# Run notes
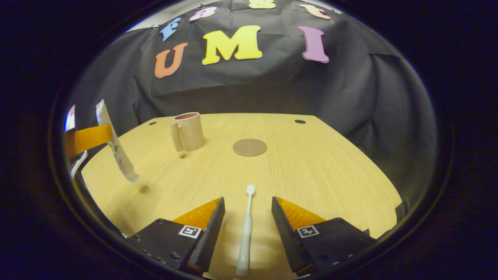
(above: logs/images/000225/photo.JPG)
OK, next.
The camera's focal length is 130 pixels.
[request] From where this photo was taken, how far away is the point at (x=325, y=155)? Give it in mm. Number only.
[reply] 286
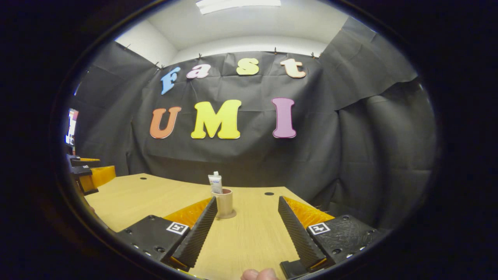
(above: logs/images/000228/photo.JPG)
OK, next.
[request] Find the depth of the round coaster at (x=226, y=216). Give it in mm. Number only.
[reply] 371
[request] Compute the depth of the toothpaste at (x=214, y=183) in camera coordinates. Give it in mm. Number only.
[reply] 392
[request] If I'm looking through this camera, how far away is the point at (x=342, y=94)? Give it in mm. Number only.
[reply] 694
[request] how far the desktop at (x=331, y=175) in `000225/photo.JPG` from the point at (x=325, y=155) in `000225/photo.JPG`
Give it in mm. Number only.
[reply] 88
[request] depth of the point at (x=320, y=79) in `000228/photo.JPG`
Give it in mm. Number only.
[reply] 864
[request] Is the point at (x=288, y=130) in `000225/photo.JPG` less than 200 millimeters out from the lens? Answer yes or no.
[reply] No.
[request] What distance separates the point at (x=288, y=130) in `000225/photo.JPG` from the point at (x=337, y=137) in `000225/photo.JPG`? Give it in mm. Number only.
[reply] 201
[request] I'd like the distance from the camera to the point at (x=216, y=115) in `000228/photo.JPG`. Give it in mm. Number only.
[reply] 841
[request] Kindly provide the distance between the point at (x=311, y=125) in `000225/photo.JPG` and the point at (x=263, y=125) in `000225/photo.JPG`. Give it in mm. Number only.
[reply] 214
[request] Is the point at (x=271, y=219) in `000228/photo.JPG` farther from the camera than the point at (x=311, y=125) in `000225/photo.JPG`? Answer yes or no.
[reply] No.
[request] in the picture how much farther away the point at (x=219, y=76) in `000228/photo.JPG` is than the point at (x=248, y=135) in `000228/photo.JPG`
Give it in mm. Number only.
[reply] 125
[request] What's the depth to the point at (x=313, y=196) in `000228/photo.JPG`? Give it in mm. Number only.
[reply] 713
